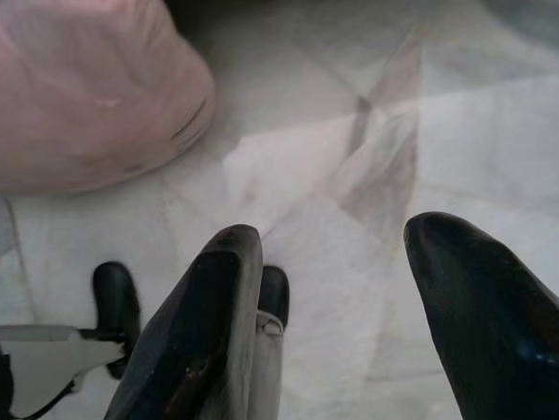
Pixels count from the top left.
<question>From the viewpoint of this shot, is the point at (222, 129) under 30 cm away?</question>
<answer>Nope.</answer>
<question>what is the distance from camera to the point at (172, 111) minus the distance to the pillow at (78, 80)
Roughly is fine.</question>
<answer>~9 cm.</answer>
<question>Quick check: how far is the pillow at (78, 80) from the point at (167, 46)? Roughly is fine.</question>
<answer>~9 cm.</answer>
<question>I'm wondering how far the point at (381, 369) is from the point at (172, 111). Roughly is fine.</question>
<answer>~51 cm.</answer>
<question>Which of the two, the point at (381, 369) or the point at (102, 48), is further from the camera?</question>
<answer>The point at (381, 369).</answer>
